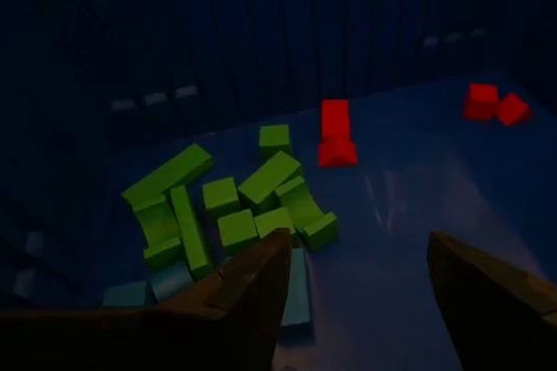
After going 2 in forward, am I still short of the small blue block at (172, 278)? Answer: Yes
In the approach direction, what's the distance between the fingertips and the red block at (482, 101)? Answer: 29.4 cm
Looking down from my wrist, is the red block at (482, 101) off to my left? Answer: No
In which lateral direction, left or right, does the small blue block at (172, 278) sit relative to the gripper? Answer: Left
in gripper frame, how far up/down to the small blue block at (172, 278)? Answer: 10.8 cm down
